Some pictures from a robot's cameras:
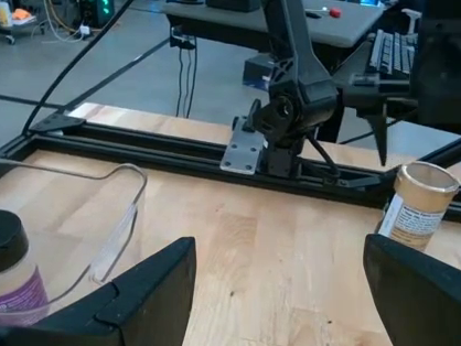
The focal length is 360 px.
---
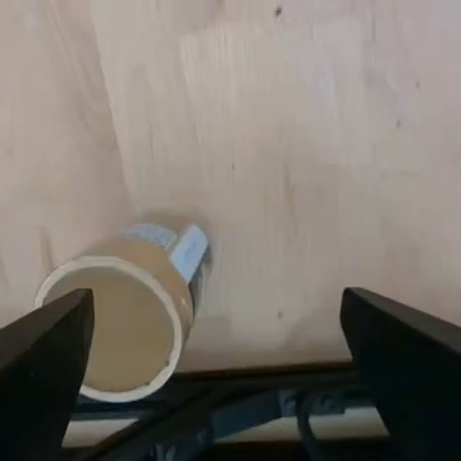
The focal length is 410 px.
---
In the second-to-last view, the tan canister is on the right.
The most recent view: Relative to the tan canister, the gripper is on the right.
